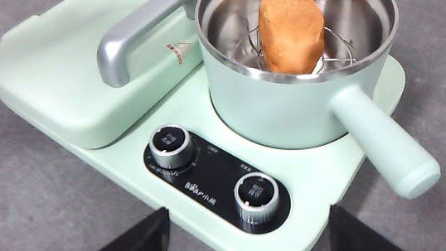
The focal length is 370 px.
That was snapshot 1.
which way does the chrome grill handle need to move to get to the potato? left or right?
right
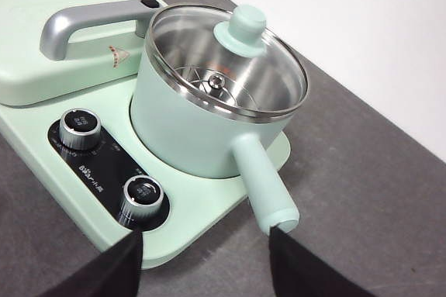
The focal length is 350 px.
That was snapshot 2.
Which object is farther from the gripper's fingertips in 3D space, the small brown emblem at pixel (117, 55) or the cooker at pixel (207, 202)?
the small brown emblem
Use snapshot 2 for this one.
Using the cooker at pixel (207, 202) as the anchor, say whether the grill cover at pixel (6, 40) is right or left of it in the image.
left
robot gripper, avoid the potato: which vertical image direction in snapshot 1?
down
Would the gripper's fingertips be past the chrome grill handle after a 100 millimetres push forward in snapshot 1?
no
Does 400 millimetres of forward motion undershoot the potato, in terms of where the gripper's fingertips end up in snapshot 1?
no
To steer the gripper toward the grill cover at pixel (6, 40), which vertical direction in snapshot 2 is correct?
up
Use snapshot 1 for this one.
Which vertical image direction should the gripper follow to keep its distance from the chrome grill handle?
down
